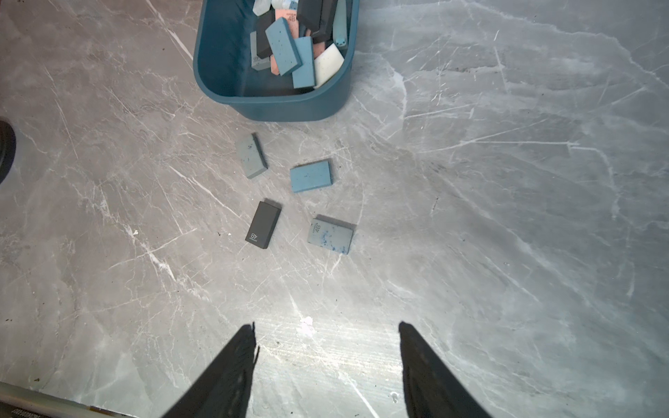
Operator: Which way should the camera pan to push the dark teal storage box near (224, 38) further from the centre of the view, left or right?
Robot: right
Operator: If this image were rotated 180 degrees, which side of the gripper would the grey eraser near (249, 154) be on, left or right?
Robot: right
